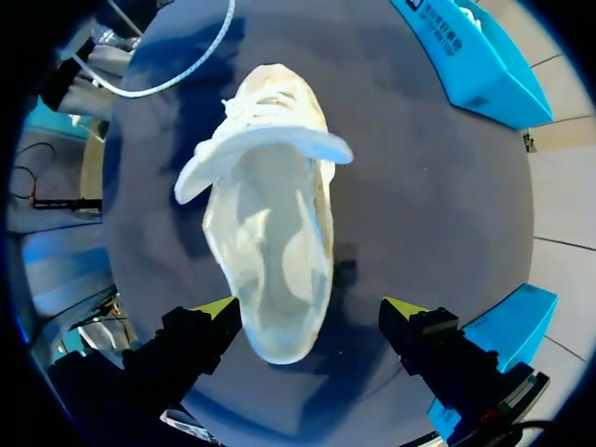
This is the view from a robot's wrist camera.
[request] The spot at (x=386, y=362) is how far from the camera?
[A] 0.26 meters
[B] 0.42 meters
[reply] A
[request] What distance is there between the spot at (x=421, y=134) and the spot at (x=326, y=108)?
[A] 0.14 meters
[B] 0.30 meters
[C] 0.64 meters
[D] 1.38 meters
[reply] A
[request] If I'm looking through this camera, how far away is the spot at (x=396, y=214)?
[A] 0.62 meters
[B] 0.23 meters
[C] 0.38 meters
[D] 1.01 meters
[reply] B
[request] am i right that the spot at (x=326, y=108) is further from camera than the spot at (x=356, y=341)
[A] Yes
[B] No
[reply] B
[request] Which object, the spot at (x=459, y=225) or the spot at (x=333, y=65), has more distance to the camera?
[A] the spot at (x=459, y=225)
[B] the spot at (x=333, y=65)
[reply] A
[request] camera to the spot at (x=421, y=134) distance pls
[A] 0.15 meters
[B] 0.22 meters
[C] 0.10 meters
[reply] B
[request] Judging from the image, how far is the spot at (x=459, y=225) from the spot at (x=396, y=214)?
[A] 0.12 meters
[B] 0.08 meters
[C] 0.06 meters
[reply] A
